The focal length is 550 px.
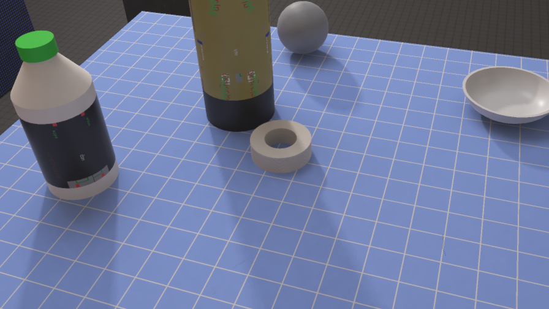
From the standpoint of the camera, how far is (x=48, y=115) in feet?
1.495

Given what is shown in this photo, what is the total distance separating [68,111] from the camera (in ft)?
1.513

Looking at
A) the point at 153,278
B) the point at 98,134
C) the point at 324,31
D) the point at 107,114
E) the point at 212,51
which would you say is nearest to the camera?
the point at 153,278

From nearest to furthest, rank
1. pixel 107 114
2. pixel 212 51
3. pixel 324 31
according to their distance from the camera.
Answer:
pixel 212 51 → pixel 107 114 → pixel 324 31

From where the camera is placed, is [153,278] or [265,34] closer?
[153,278]

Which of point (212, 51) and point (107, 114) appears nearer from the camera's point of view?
point (212, 51)

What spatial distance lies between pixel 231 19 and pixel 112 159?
173 millimetres

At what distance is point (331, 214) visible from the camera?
48.9 cm

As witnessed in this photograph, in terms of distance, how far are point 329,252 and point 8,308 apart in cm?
25.6

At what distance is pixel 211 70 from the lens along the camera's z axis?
1.788ft

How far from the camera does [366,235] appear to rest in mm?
468

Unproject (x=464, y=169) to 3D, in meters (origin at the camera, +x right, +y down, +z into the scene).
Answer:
(0.179, 0.014, 0.525)

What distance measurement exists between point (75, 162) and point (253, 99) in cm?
18.2

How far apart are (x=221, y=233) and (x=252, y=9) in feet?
0.669

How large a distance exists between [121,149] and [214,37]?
155 millimetres

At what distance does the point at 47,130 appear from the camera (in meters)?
0.465

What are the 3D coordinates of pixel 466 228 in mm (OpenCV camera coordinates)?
(162, 62, 469)

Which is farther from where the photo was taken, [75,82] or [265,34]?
[265,34]

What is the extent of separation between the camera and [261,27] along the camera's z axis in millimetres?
525

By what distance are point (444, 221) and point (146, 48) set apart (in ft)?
1.481

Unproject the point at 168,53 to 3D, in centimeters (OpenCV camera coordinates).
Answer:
(-13.7, -13.1, 72.0)

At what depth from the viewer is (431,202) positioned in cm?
49.4

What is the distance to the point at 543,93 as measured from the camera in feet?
1.930
